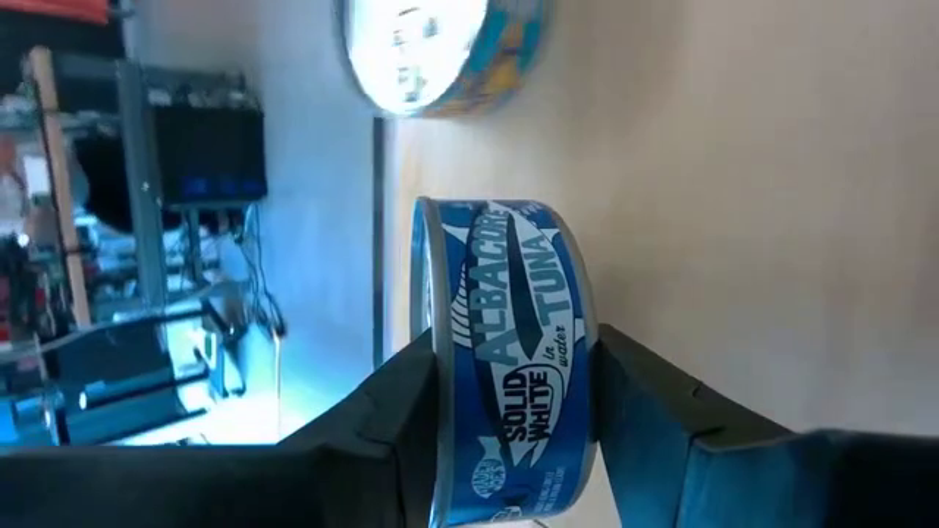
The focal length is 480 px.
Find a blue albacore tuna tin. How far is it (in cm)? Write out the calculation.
Position in the image: (501, 286)
Endpoints: (439, 362), (590, 362)
Apparent size = 590 - 439 = 151 px
Physical size ≈ 2.9 cm
Distance from the camera = focal length * physical size / apparent size = 480 * 2.9 / 151 = 9.2 cm
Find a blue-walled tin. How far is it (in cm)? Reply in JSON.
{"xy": [442, 52], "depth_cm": 15.5}
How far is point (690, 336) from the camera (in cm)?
13.9
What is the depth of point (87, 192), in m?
2.31
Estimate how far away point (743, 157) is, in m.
0.12
